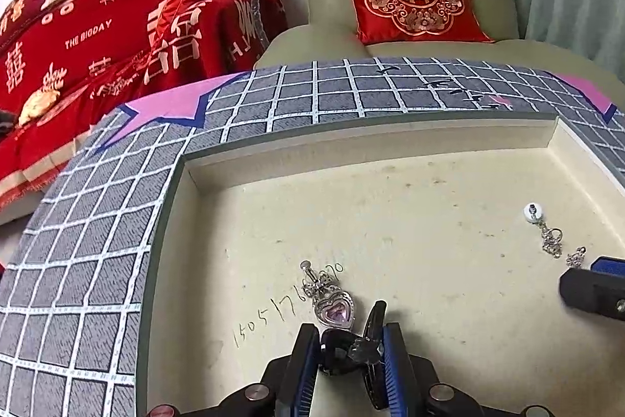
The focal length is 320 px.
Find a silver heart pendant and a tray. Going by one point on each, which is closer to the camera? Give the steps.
Silver heart pendant: at (335, 309), depth ≈ 13.6 cm
Tray: at (411, 208), depth ≈ 18.0 cm
Comparison: 13.6 < 18.0
Answer: silver heart pendant
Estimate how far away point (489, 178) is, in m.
0.197
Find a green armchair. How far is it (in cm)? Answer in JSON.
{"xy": [326, 14], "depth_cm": 79.8}
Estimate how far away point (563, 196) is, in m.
0.190
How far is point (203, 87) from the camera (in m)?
0.324
